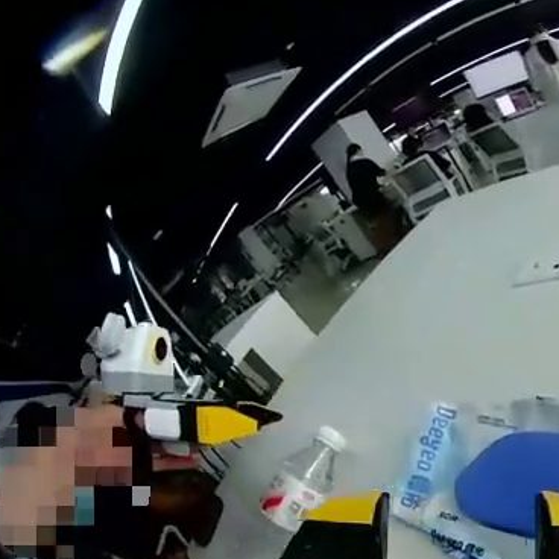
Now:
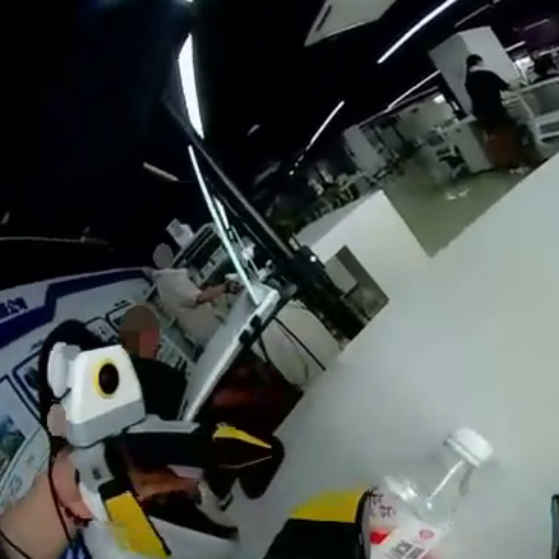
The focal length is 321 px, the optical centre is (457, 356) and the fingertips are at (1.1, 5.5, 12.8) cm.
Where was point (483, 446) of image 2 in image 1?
[337, 436]
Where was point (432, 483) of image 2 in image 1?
[308, 463]
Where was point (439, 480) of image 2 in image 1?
[314, 461]
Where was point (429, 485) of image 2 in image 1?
[306, 464]
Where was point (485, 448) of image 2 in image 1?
[339, 438]
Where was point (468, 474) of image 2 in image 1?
[333, 458]
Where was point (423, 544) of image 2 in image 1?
[308, 505]
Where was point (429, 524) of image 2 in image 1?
[308, 487]
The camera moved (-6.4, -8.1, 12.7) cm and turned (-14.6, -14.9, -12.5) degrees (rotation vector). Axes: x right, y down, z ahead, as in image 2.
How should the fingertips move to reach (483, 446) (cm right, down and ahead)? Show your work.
In image 1: (337, 436)
Lens distortion: small
Corrected for the turn = (337, 436) rotated by (14.6, 14.9, 12.5) degrees = (422, 334)
Disparity in y = 334 − 446 = -112 px
Pixels from centre = 334 − 356 = -22 px
Depth = (focal length × move down − pixels from centre × move ahead) / disparity = (321 × (-8.1) − (-22) × 12.7) / (-112) = (-2600.1 − (-279.4)) / (-112) = -2320.7 / (-112) = 20.7 cm
Right of the camera ≈ 1.7 cm
Down from the camera ≈ 6.0 cm
From the fingertips = (right, down, depth) − fingertips = (1.7, 6.0, 20.7) − (1.1, 5.5, 12.8) = (0.6, 0.5, 7.9) cm
Between the fingers? no
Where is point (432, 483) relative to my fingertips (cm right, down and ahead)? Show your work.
In image 1: (308, 463)
Lens distortion: large, but it has little effect on this depth
Corrected for the turn = (308, 463) rotated by (14.6, 14.9, 12.5) degrees = (395, 351)
Disparity in y = 351 − 483 = -132 px
Pixels from centre = 351 − 356 = -5 px
Depth = (focal length × move down − pixels from centre × move ahead) / disparity = (321 × (-8.1) − (-5) × 12.7) / (-132) = (-2600.1 − (-63.5)) / (-132) = -2536.6 / (-132) = 19.2 cm
Right of the camera ≈ -1.6 cm
Down from the camera ≈ 8.1 cm
From the fingertips = (right, down, depth) − fingertips = (-1.6, 8.1, 19.2) − (1.1, 5.5, 12.8) = (-2.7, 2.6, 6.4) cm
Between the fingers? no
